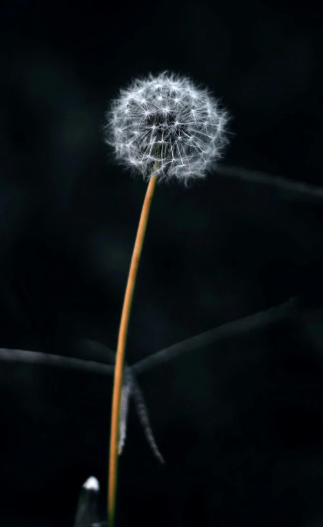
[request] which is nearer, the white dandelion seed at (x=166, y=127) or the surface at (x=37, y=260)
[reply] The white dandelion seed at (x=166, y=127)
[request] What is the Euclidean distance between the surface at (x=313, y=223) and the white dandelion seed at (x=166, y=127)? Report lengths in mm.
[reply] 79 millimeters
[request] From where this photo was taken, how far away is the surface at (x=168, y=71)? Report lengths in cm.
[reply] 30.4 centimeters
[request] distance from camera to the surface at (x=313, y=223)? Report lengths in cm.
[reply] 30.2 centimeters
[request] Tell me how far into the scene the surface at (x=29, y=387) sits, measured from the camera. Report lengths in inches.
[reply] 11.9 inches
